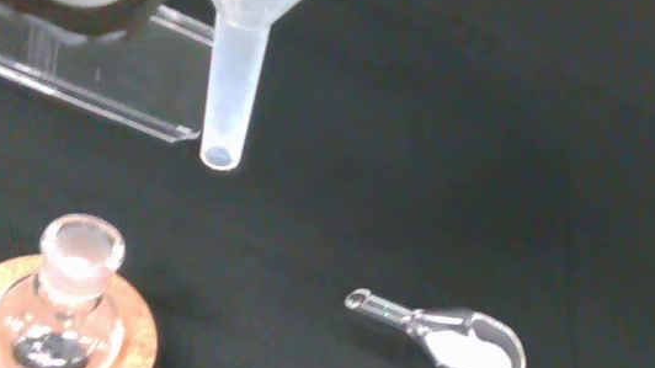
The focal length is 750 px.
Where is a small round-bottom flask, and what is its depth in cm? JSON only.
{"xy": [52, 329], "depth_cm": 28.6}
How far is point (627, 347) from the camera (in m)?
0.491
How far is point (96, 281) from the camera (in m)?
0.267
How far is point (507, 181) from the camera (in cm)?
53.2
